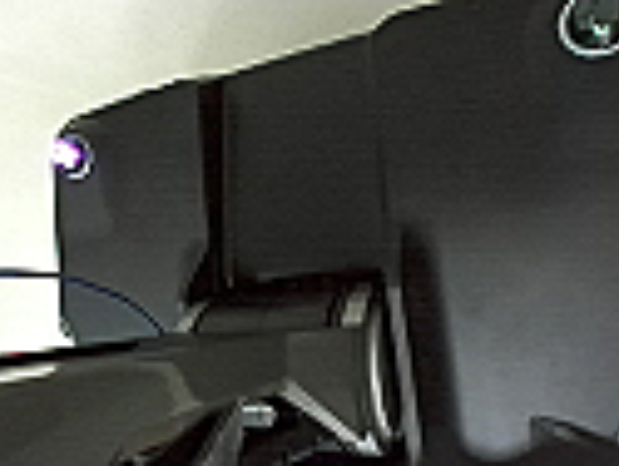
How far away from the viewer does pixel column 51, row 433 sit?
It's roughly 14.5 centimeters from the lens.

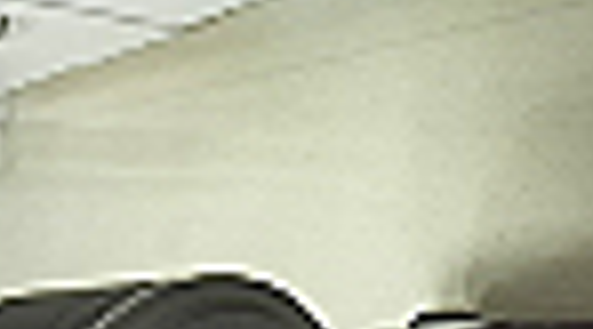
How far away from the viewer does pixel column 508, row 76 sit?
It's roughly 88.4 centimeters from the lens.

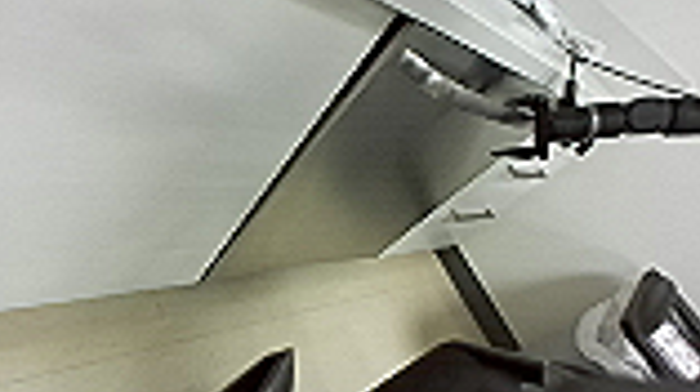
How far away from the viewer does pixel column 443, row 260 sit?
It's roughly 171.5 centimeters from the lens.

